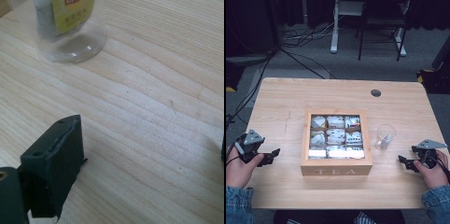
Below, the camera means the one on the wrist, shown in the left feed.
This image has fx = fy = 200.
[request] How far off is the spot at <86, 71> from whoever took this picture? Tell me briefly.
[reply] From the viewpoint of this photo, the spot at <86, 71> is 13.4 centimeters away.
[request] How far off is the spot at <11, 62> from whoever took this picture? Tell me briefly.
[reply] From the viewpoint of this photo, the spot at <11, 62> is 14.5 centimeters away.
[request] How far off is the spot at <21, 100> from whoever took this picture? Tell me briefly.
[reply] From the viewpoint of this photo, the spot at <21, 100> is 12.8 centimeters away.
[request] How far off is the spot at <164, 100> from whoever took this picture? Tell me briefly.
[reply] From the viewpoint of this photo, the spot at <164, 100> is 11.8 centimeters away.
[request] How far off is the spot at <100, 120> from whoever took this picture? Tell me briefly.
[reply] From the viewpoint of this photo, the spot at <100, 120> is 11.6 centimeters away.
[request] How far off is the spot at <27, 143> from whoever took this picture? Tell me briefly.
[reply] From the viewpoint of this photo, the spot at <27, 143> is 11.3 centimeters away.
